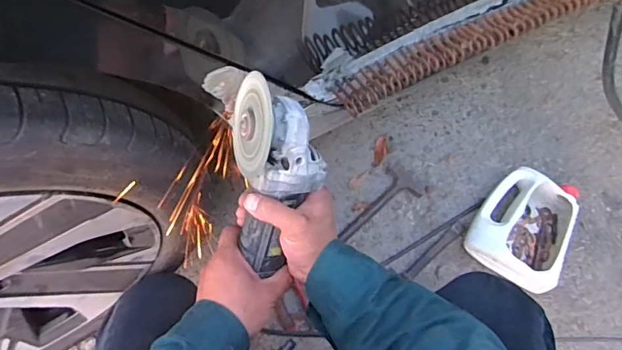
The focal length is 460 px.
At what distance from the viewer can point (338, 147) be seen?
104.5 centimetres

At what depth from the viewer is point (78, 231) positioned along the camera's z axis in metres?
0.566

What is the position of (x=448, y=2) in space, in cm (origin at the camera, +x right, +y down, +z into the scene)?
(19.6, -24.4, 63.1)

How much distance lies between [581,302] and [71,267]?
89.6 centimetres

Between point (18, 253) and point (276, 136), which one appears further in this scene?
point (18, 253)

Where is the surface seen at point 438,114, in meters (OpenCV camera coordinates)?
(0.302, -0.144, 1.067)

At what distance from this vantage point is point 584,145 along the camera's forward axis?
1.040 meters

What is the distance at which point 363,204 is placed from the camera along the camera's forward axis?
0.971m

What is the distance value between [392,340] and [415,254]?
511mm

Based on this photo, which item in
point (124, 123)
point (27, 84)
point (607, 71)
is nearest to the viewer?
point (27, 84)

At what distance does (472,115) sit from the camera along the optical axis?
41.88 inches

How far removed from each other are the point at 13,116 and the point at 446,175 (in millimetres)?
819

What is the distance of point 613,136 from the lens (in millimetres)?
1046

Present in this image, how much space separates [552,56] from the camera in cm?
114.2

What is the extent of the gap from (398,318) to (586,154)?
830 millimetres

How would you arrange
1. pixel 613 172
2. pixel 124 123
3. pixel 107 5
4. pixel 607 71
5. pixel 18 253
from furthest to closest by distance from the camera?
pixel 613 172 → pixel 607 71 → pixel 18 253 → pixel 124 123 → pixel 107 5

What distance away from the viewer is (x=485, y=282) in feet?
1.755

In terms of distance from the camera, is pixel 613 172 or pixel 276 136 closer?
pixel 276 136

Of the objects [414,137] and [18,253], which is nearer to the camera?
[18,253]

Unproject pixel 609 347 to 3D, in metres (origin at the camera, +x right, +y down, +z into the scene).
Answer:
(0.572, 0.328, 0.873)

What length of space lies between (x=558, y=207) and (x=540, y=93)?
313mm

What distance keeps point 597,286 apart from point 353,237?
49.7 centimetres

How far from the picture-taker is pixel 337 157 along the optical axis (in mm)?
1031
